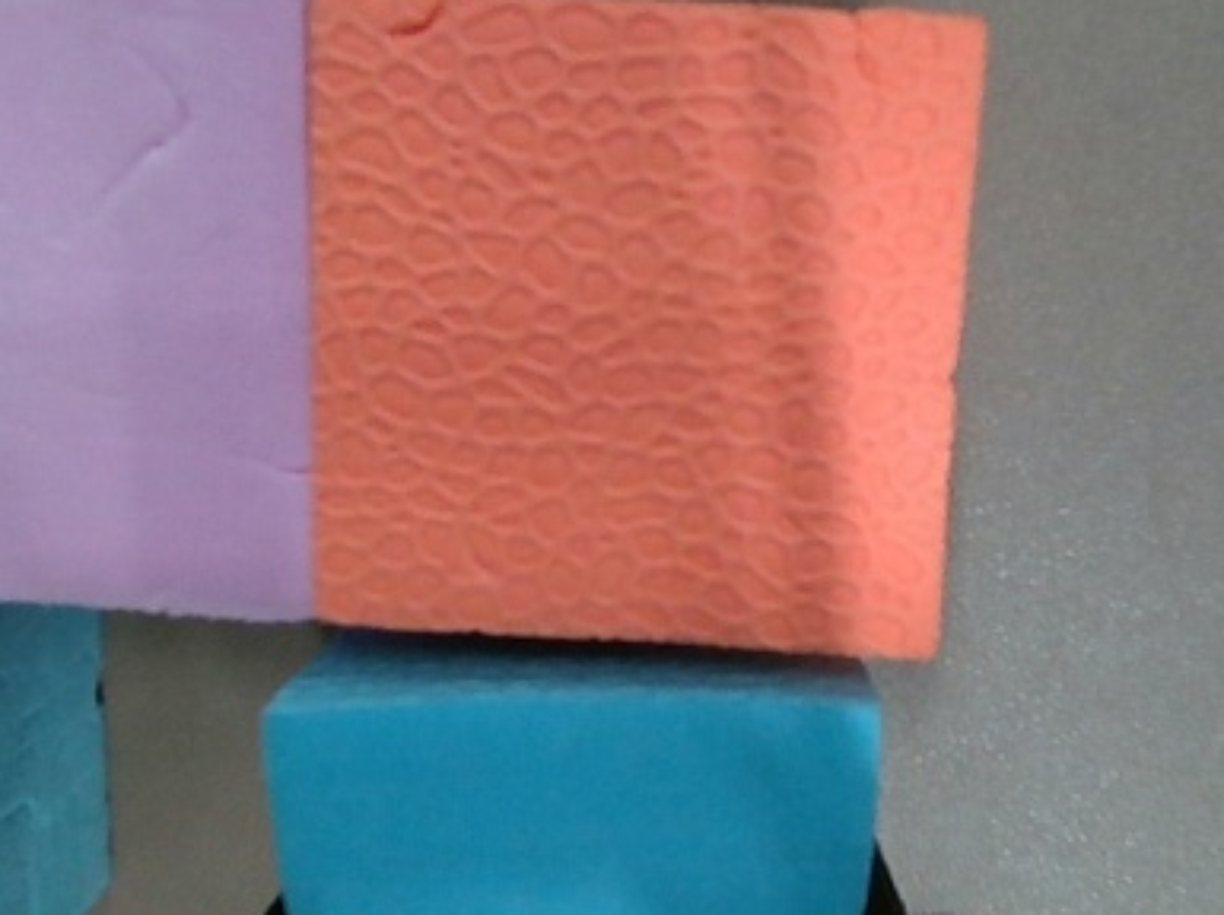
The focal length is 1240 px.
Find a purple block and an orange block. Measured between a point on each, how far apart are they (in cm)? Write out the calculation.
Purple block: at (11, 201), depth ≈ 11.4 cm
Orange block: at (637, 246), depth ≈ 10.9 cm
Offset across the image ≈ 5.9 cm
Depth offset = 11.4 − 10.9 = 0.5 cm
Total distance = √(offset across the image² + depth offset²) = √(5.9² + 0.5²) = 5.9 cm
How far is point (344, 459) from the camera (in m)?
0.11
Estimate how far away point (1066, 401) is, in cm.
17.0
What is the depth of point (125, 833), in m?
0.19
